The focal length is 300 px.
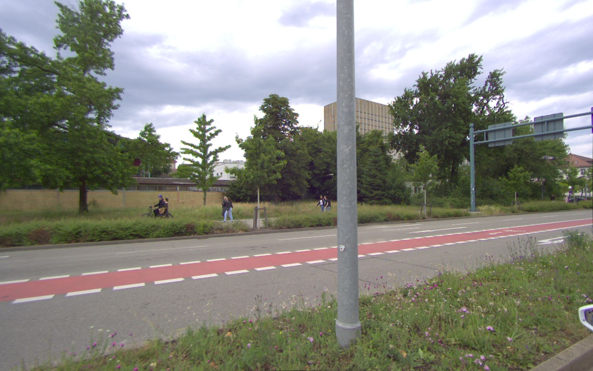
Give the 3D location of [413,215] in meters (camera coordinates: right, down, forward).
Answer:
(8.37, 1.99, 22.25)

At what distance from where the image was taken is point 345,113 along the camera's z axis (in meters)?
2.89

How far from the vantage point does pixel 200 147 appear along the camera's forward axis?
1003 inches

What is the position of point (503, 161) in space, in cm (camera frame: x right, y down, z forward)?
(3208, -393, 4766)

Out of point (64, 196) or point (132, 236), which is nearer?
point (132, 236)

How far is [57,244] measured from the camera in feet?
37.5

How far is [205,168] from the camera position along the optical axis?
25.7 metres

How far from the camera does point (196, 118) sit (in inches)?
975

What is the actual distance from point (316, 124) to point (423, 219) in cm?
2444

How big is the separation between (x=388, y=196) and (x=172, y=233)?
26.7m

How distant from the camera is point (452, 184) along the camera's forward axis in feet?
129

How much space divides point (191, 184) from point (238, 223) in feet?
69.3

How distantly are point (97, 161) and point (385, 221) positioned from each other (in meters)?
19.4

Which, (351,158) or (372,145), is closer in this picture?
(351,158)

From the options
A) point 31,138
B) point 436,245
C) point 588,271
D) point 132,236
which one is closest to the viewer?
point 588,271

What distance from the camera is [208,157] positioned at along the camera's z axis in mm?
25550

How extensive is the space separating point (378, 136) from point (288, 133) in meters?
18.8

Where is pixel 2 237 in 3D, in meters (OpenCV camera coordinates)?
(-10.93, 1.76, 11.20)

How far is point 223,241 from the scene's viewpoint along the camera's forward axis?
38.2 feet

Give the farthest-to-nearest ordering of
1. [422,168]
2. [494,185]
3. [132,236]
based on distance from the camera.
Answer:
1. [494,185]
2. [422,168]
3. [132,236]

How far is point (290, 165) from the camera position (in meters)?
28.4

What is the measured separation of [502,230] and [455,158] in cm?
2675
